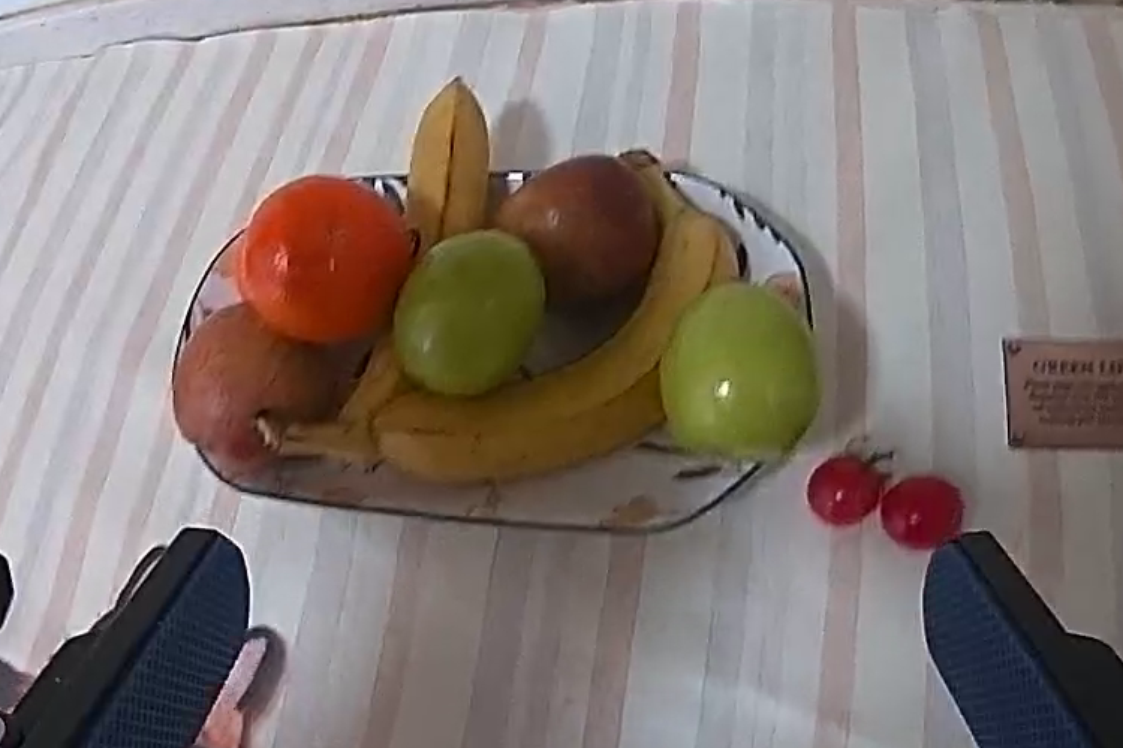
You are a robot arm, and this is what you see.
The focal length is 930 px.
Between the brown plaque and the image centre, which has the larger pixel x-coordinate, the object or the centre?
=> the object
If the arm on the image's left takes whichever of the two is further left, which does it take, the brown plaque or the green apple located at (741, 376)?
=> the green apple
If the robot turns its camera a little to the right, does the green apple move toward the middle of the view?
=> yes
